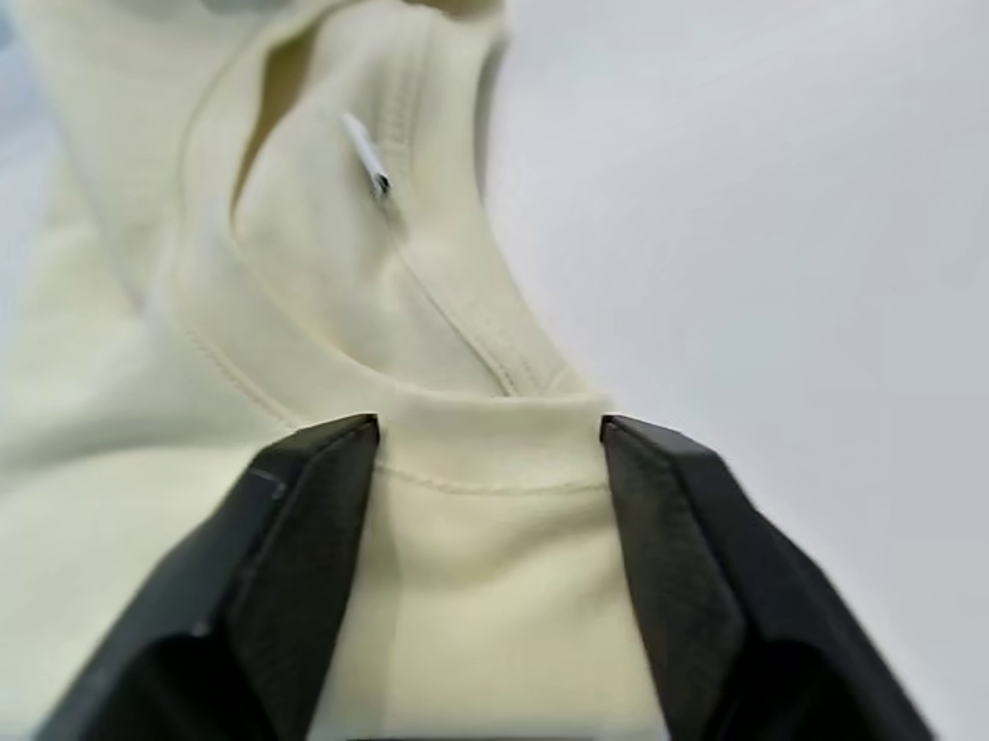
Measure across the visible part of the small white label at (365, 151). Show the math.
True span ≈ 2.5 cm
Endpoints: (348, 113), (387, 196)
Apparent span = √((387 - 348)² + (196 - 113)²) = 92 px
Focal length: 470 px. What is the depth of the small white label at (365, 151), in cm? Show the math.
Depth = focal length · true span / apparent span = 470 · 2.5 / 92 = 12.8 cm
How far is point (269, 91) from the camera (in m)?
0.134
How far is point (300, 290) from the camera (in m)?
0.112
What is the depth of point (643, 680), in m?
0.077
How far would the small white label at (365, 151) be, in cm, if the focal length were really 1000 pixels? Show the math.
Depth = focal length · true span / apparent span = 1000 · 2.5 / 92 = 27.2 cm
